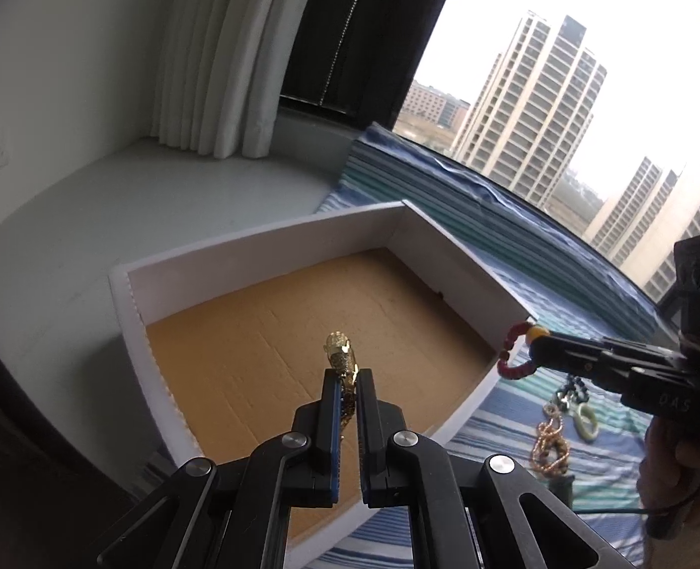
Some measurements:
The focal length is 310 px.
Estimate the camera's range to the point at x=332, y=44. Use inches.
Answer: 26.6 inches or so.
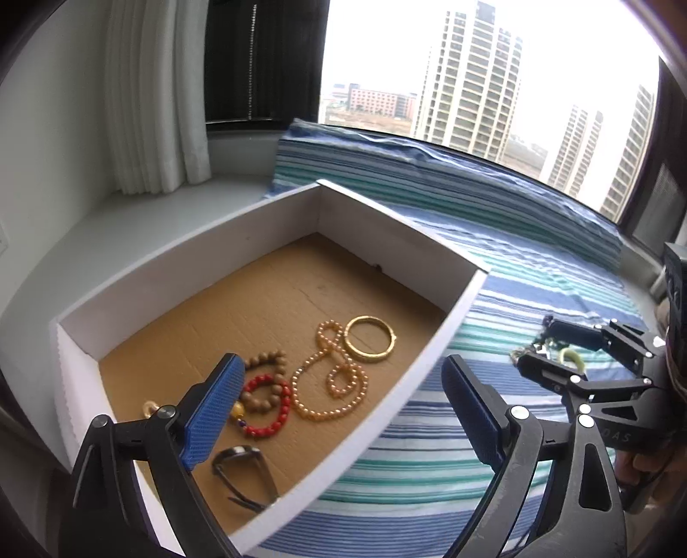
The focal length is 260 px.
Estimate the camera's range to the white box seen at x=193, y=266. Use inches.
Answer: 12.8 inches or so.
